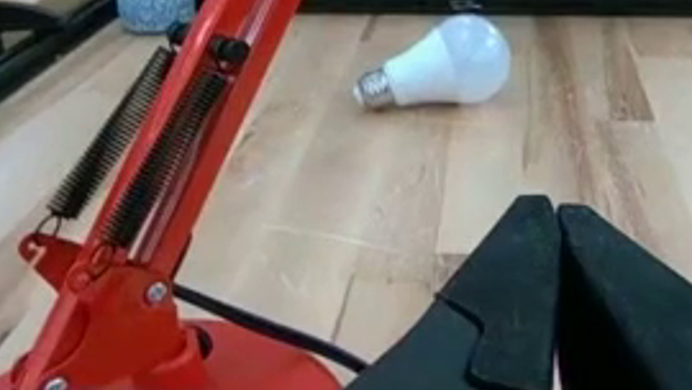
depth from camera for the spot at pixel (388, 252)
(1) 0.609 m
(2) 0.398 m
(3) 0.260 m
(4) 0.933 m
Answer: (2) 0.398 m
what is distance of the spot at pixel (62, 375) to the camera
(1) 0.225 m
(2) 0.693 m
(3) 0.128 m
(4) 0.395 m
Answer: (1) 0.225 m
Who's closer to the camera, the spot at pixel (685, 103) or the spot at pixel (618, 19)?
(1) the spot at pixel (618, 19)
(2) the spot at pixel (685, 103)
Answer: (2) the spot at pixel (685, 103)
